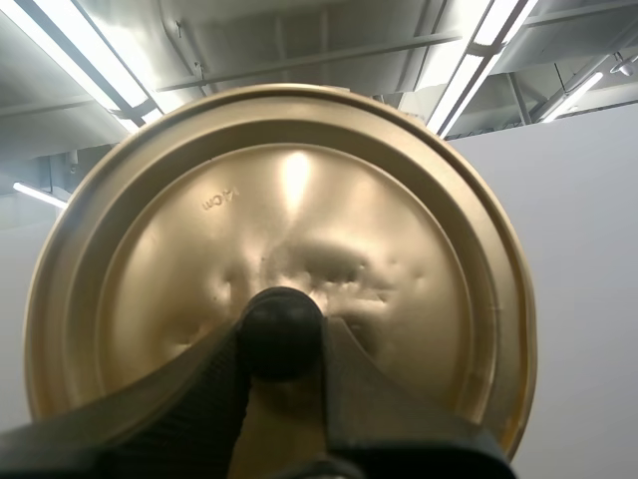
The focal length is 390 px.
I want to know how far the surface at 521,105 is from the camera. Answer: 3786 millimetres
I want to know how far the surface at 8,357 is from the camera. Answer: 335 millimetres
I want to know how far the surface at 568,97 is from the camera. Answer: 3381 millimetres
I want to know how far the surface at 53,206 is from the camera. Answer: 3146 millimetres
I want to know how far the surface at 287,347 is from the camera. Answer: 120 millimetres
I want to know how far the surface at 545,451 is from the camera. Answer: 334 millimetres
